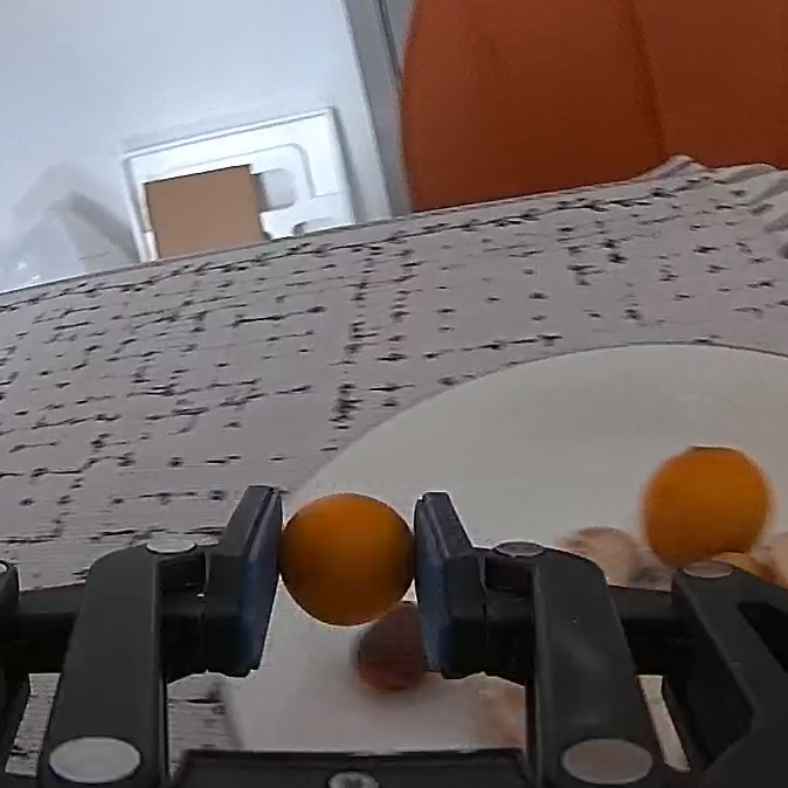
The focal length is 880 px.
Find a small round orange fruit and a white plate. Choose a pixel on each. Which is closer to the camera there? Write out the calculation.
Small round orange fruit: at (344, 560), depth ≈ 11.7 cm
White plate: at (539, 449), depth ≈ 27.7 cm
Depths: 11.7 < 27.7
Closer to the camera: small round orange fruit
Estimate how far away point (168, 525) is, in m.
0.32
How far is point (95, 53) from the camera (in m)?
1.73
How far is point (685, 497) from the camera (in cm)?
22.2
